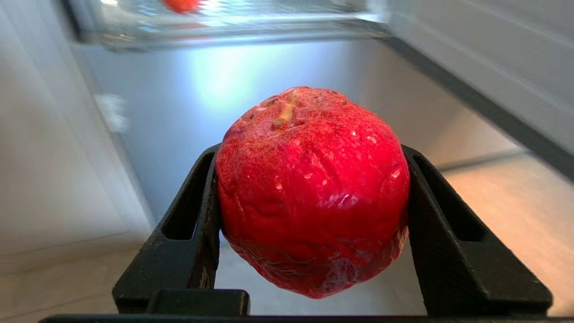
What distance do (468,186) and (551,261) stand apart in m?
0.414

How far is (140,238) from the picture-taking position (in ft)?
3.341

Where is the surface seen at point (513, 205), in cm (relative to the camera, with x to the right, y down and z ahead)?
(105.2, 20.9, 132.7)

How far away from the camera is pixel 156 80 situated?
58.0 centimetres

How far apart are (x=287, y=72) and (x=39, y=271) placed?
3.541 ft

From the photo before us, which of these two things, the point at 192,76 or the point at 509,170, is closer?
the point at 192,76

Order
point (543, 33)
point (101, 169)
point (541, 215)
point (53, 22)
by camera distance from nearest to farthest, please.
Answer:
point (543, 33) < point (53, 22) < point (101, 169) < point (541, 215)

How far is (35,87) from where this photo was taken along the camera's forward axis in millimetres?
594

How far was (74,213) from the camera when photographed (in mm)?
865

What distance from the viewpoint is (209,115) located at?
2.210 feet

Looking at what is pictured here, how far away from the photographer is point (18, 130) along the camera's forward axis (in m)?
0.643

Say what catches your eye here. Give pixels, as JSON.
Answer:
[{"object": "red fruit", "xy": [313, 188]}]

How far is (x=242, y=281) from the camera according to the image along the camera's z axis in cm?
101.7

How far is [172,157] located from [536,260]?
141.1cm

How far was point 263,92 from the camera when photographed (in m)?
0.672

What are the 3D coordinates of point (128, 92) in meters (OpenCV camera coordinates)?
(-0.317, -0.136, 0.578)

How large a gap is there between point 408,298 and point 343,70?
0.819 metres

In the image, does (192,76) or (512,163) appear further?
(512,163)
